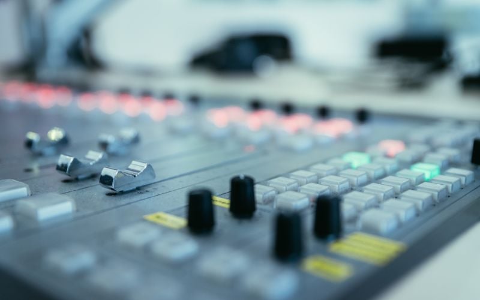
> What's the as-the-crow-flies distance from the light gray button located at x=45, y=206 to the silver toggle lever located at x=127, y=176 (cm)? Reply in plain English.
Around 3.7 centimeters, point to point.
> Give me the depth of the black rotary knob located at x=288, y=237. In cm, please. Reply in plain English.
The black rotary knob located at x=288, y=237 sits about 22.3 centimeters away.
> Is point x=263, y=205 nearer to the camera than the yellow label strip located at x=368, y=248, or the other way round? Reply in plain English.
The yellow label strip located at x=368, y=248 is nearer the lens.
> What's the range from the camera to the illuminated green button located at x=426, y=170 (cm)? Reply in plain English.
It's roughly 30.6 centimeters from the lens.
